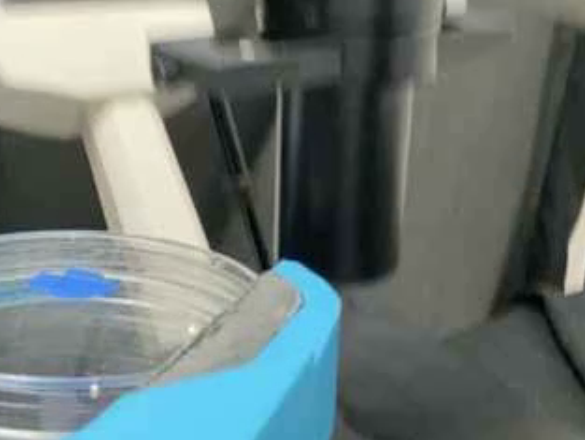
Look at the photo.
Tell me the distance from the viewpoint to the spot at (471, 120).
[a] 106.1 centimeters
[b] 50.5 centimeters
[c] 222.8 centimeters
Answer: a
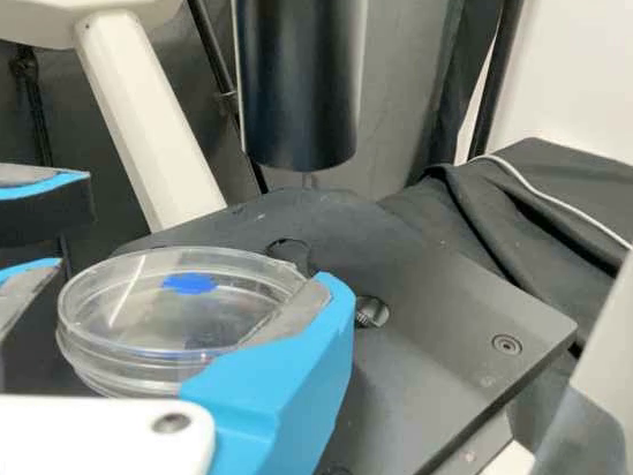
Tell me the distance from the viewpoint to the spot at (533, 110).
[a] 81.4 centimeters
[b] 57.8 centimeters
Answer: a
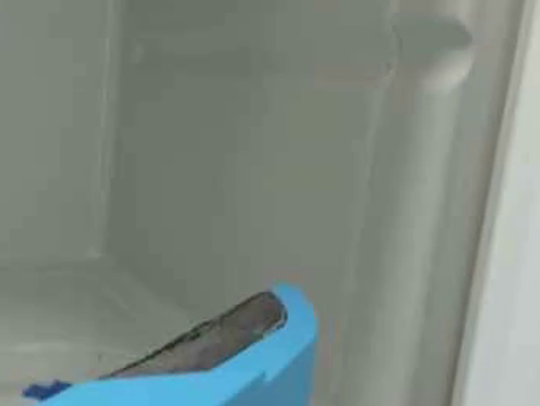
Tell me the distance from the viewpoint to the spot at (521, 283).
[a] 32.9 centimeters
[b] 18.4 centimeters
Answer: b
